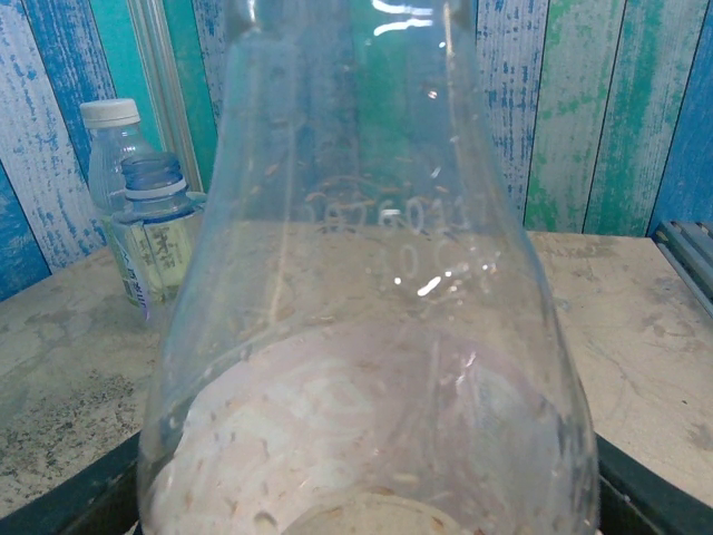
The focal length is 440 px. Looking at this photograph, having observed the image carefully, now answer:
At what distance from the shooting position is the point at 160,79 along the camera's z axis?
671 millimetres

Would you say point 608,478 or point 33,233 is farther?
point 33,233

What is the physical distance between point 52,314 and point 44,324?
0.061 feet

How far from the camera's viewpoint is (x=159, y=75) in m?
0.667

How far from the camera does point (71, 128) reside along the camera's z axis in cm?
56.0

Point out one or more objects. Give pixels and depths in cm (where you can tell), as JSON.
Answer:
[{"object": "clear bottle", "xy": [368, 334]}, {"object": "white cap", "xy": [109, 112], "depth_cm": 32.9}]

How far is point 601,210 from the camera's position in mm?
596

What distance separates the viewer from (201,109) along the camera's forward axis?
70.2 centimetres

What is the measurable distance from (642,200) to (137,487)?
0.668 meters

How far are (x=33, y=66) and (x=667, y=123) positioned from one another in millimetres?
765

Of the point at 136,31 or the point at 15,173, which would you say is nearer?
the point at 15,173

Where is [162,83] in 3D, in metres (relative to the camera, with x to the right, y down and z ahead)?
(-0.306, -0.288, 0.672)

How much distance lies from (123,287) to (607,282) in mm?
527

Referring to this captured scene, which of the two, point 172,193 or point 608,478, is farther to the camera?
point 172,193

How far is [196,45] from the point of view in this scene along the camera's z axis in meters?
0.654

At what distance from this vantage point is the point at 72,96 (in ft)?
1.826

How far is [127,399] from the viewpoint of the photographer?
0.329 metres

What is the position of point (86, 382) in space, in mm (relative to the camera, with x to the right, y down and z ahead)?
(-220, 93, 348)
